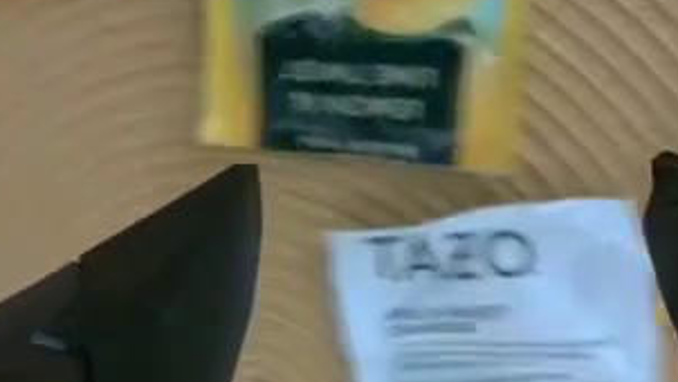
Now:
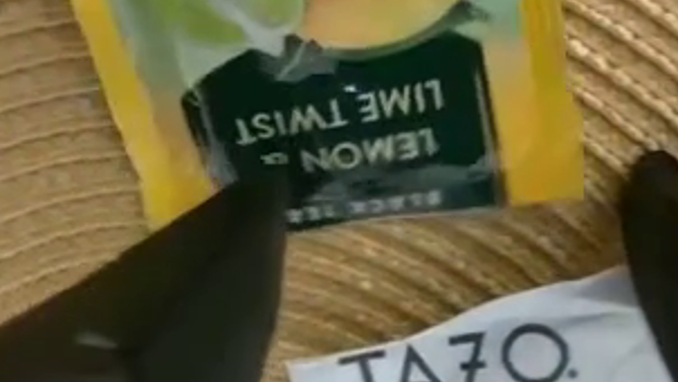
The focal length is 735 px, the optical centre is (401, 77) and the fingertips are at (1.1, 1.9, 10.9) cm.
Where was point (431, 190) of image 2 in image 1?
[411, 145]
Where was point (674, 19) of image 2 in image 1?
[600, 49]
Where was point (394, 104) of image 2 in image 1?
[398, 77]
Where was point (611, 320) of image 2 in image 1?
[567, 235]
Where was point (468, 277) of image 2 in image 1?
[446, 192]
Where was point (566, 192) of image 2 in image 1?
[504, 166]
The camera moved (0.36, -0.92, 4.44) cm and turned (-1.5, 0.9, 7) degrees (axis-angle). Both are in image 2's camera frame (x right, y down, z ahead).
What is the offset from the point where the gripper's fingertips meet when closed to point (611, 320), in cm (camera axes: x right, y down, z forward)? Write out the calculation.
Match in image 1: (567, 235)
Lens distortion: small
With the camera's turn undone = (567, 235) rotated by (1.5, -0.9, -7) degrees = (571, 194)
Disparity in y = 194 − 320 = -126 px
Pixels from centre = 194 − 77 = 117 px
Depth = (focal length × move down − pixels from centre × move ahead) ÷ disparity = (735 × (-0.92) − 117 × 4.44) ÷ (-126) = (-676.2 − 519.48) ÷ (-126) = -1195.68 ÷ (-126) = 9.5 cm
Right of the camera = (x − centre x) × depth ÷ focal length = (611 − 401) × 9.5 ÷ 735 = 2.7 cm
Down from the camera = (y − centre y) × depth ÷ focal length = (320 − 77) × 9.5 ÷ 735 = 3.1 cm
Offset = (right, down, depth) − fingertips = (2.7, 3.1, 9.5) − (1.1, 1.9, 10.9) = (1.6, 1.2, -1.4) cm
Between the fingers? yes
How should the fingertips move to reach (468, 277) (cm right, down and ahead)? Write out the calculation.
Match in image 1: (446, 192)
Lens distortion: small
With the camera's turn undone = (446, 192) rotated by (1.5, -0.9, -7) degrees = (447, 167)
Disparity in y = 167 − 277 = -110 px
Pixels from centre = 167 − 77 = 90 px
Depth = (focal length × move down − pixels from centre × move ahead) ÷ disparity = (735 × (-0.92) − 90 × 4.44) ÷ (-110) = (-676.2 − 399.6) ÷ (-110) = -1075.8 ÷ (-110) = 9.8 cm
Right of the camera = (x − centre x) × depth ÷ focal length = (468 − 401) × 9.8 ÷ 735 = 0.9 cm
Down from the camera = (y − centre y) × depth ÷ focal length = (277 − 77) × 9.8 ÷ 735 = 2.7 cm
Offset = (right, down, depth) − fingertips = (0.9, 2.7, 9.8) − (1.1, 1.9, 10.9) = (-0.2, 0.8, -1.1) cm
Between the fingers? yes
